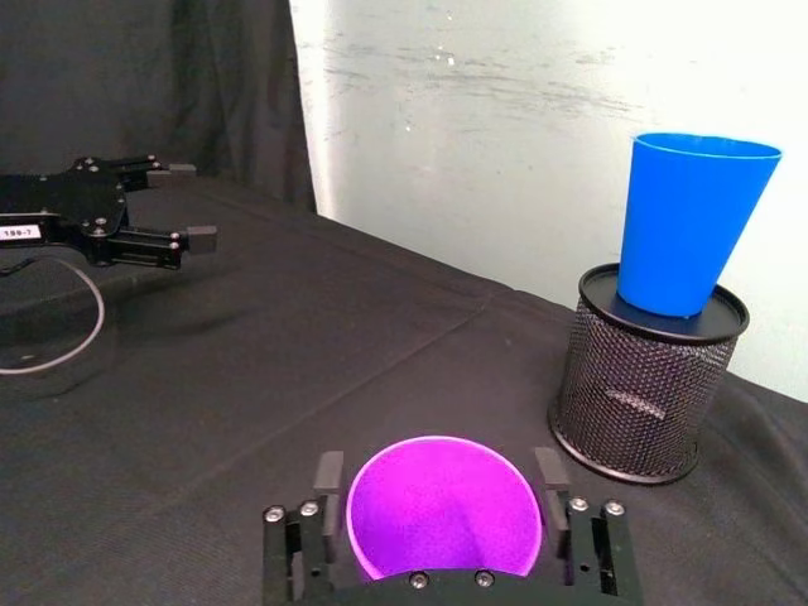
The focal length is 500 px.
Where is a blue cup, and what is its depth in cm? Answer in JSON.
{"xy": [697, 186], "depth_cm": 20.9}
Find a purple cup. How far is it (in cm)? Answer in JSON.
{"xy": [438, 501], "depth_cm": 16.8}
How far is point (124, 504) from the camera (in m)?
0.252
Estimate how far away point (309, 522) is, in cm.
12.9
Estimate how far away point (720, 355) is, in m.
0.234
